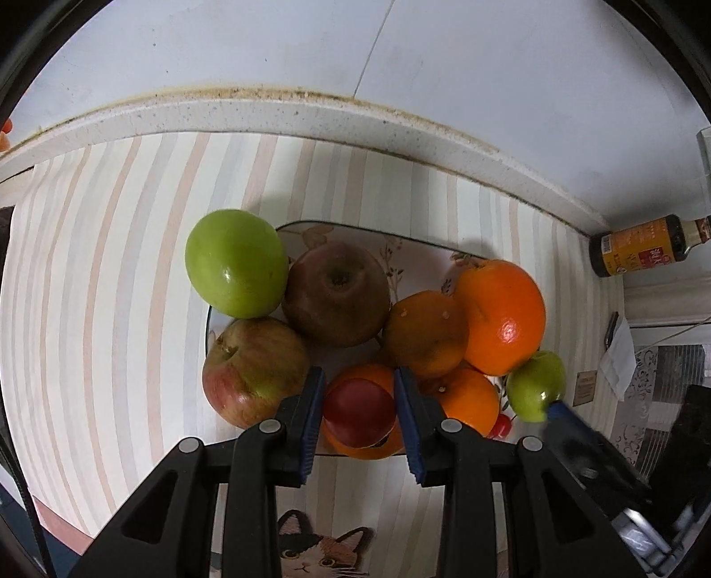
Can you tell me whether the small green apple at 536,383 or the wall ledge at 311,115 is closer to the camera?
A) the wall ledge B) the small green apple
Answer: B) the small green apple
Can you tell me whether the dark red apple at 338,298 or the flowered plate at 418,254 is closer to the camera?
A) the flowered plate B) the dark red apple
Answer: B) the dark red apple
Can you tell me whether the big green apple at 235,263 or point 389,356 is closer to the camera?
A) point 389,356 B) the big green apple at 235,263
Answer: B) the big green apple at 235,263
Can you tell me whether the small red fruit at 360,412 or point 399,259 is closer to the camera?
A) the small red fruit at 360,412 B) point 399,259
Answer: A) the small red fruit at 360,412
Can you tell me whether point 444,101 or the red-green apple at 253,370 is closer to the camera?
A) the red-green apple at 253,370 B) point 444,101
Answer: A) the red-green apple at 253,370
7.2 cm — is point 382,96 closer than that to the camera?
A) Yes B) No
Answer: B) No
